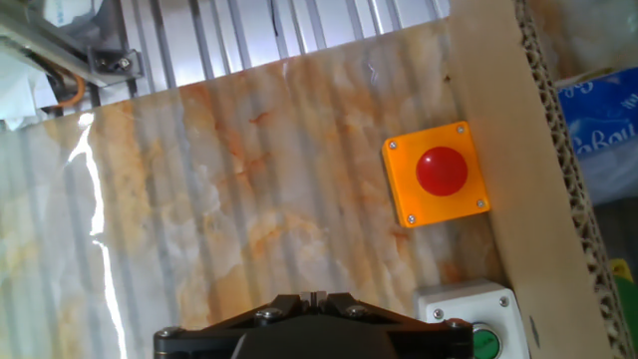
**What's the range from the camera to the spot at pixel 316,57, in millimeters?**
around 459 mm

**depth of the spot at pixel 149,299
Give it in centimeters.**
around 44.2 cm

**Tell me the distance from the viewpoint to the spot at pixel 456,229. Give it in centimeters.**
around 43.6 cm

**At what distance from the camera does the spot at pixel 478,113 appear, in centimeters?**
around 32.6 cm

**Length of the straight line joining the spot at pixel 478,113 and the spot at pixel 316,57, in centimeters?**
around 19.3 cm

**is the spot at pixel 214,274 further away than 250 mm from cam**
yes

